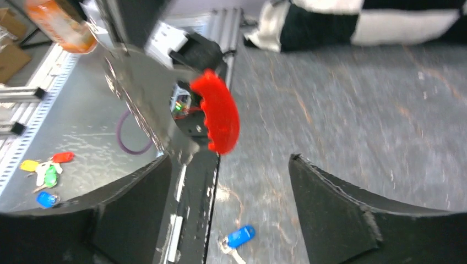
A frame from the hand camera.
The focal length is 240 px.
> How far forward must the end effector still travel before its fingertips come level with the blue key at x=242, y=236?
Roughly 27 millimeters.
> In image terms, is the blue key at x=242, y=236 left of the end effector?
No.
